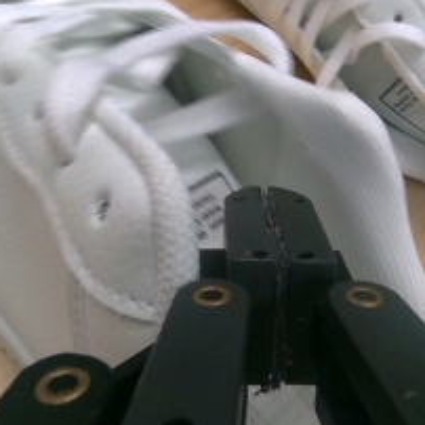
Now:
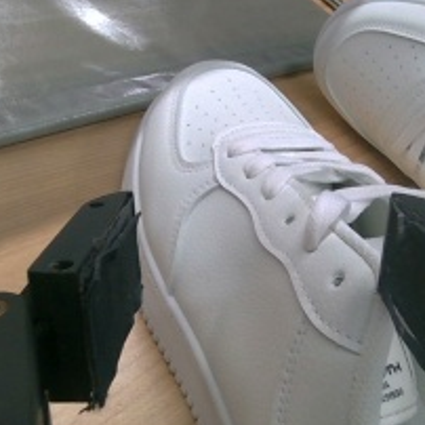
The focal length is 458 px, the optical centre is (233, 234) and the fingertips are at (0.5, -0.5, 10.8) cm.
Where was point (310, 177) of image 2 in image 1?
[83, 32]
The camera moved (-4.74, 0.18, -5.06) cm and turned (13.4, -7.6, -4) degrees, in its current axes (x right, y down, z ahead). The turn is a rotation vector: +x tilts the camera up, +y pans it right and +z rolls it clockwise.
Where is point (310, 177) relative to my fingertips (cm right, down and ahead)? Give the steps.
Match in image 1: (83, 32)
Lens distortion: small
With the camera's turn undone = (83, 32) rotated by (-13.4, 7.6, 4) degrees = (165, 147)
Disparity in x = 165 − 310 = -145 px
Pixels from centre = 165 − 233 = -68 px
Depth = (focal length × move right − pixels from centre × move ahead) / disparity = (458 × (-4.74) − (-68) × (-5.06)) / (-145) = (-2170.92 − 344.08) / (-145) = -2515 / (-145) = 17.3 cm
Right of the camera = (x − centre x) × depth / focal length = (310 − 233) × 17.3 / 458 = 2.9 cm
Down from the camera = (y − centre y) × depth / focal length = (177 − 234) × 17.3 / 458 = -2.2 cm
Offset = (right, down, depth) − fingertips = (2.9, -2.2, 17.3) − (0.5, -0.5, 10.8) = (2.4, -1.7, 6.5) cm
Between the fingers? no
